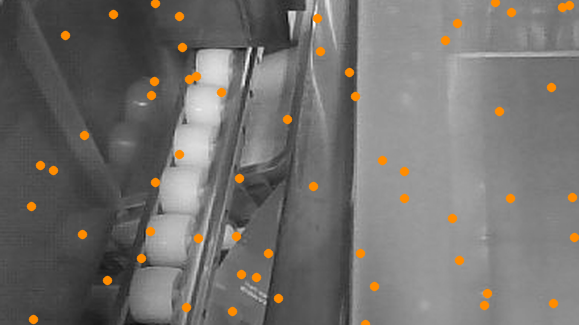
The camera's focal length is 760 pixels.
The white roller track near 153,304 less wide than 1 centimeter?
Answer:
no
